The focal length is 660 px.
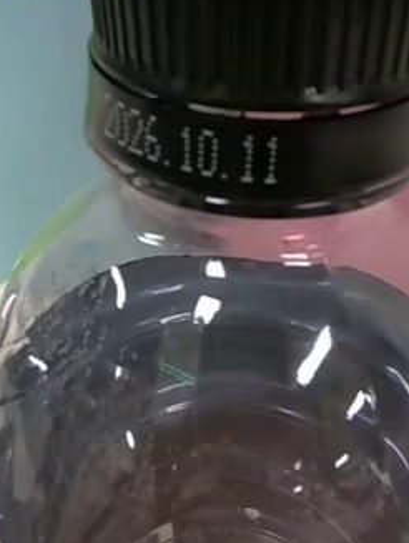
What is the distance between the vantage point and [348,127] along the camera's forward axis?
0.230 feet

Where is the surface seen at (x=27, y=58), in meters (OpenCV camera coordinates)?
(-0.060, -0.072, 0.216)

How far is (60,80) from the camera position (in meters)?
0.222

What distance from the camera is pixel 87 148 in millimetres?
243

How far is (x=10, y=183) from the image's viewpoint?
251 millimetres

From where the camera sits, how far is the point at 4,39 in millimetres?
211

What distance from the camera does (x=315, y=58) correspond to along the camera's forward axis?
0.064m

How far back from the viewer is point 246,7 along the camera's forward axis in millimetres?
60

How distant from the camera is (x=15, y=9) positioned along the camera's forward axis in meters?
0.204

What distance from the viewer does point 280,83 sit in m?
0.065
